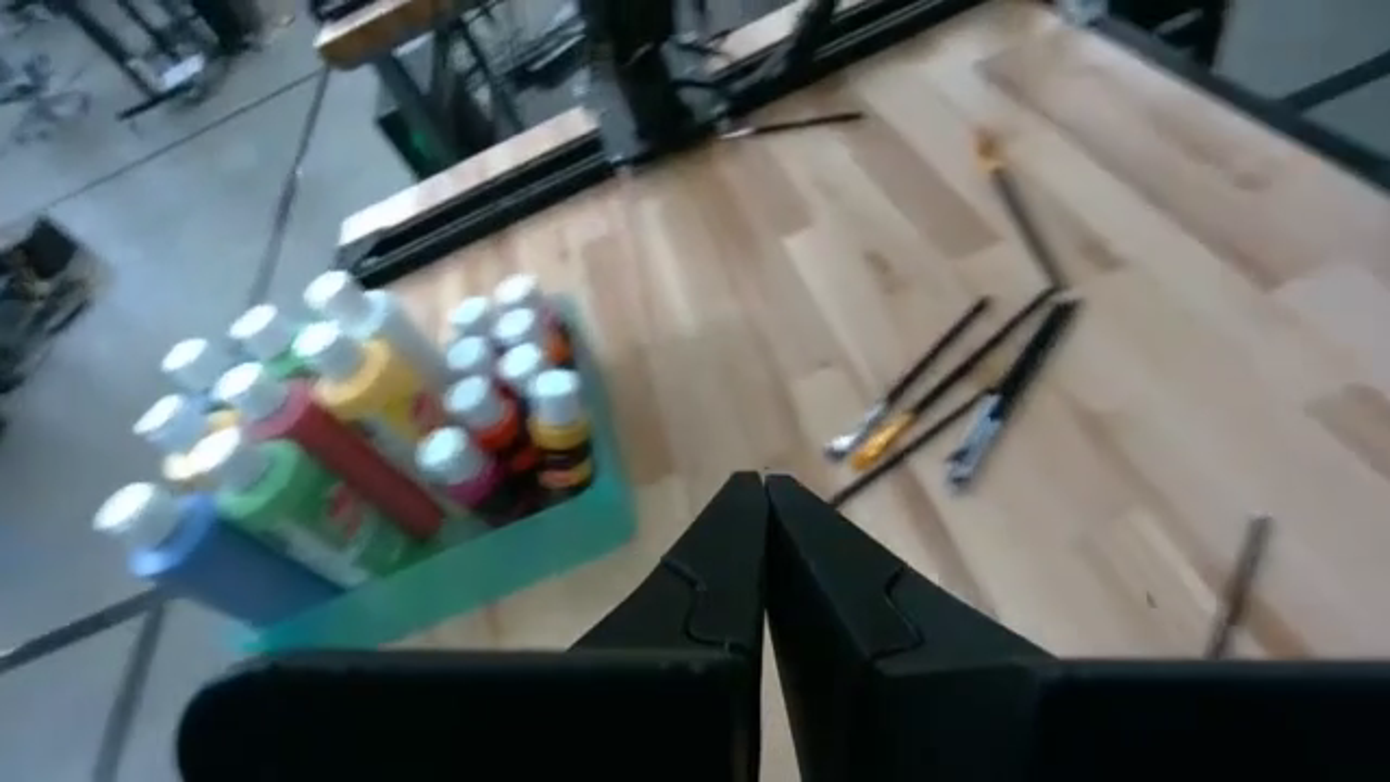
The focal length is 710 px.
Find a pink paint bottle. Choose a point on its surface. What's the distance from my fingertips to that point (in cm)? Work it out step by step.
Where the fingertips would meet: at (764, 519), depth ~ 11.0 cm
Pink paint bottle: at (457, 465), depth ~ 39.5 cm
Forward = object depth - fingertip depth = 39.5 - 11.0 = 28.5 cm
Right of the fingertips ~ -14.6 cm
Down from the fingertips ~ 2.0 cm
Straight-line distance = sqrt(forward**2 + right**2 + down**2) = sqrt(28.5**2 + (-14.6)**2 + 2.0**2) = 32.1 cm
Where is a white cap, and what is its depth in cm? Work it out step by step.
Location: (137, 513)
Edges: (109, 498), (172, 532)
Span in pixels = sqrt((172 - 109)**2 + (532 - 498)**2) = 72 px
Physical span ~ 3.6 cm
Distance = focal length * physical span / span in pixels = 710 * 3.6 / 72 = 35.5 cm
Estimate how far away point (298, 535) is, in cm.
38.1
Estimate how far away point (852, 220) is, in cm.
54.8
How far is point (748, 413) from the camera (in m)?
0.466
